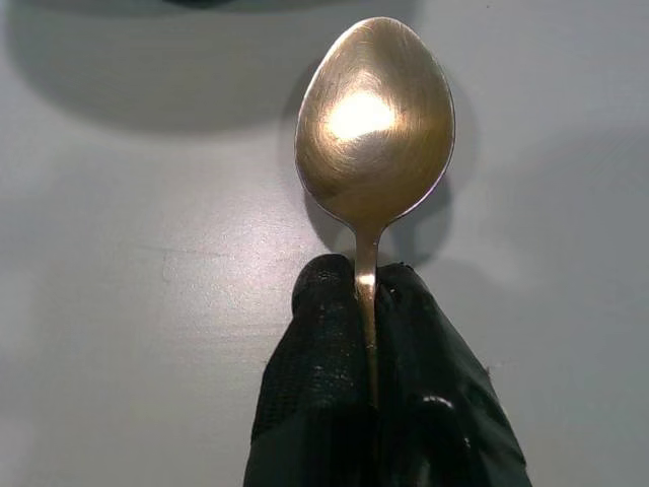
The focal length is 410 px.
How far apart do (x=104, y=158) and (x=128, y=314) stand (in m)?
0.052

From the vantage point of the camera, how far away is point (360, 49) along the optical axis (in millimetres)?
111

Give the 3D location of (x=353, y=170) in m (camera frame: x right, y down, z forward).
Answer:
(0.006, -0.018, 0.104)

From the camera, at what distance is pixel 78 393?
11.8cm

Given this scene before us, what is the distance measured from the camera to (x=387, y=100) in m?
0.107

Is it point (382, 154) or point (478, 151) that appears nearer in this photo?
point (382, 154)

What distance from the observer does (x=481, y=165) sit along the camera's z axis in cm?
13.1

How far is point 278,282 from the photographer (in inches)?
4.76

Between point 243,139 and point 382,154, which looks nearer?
point 382,154

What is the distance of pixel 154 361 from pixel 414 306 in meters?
0.082

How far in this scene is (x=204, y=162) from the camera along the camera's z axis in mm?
131

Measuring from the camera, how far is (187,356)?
11.8 cm

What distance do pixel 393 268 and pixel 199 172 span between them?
73 mm

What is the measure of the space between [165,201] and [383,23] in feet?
0.270

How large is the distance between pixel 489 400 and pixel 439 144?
6.5 centimetres

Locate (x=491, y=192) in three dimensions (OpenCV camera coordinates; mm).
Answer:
(51, -16, 129)

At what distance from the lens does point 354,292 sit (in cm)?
8.7

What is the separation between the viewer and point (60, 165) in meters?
0.135

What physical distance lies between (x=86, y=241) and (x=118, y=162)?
27 mm

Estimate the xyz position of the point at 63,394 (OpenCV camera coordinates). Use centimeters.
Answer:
(-7.6, 4.3, 11.8)
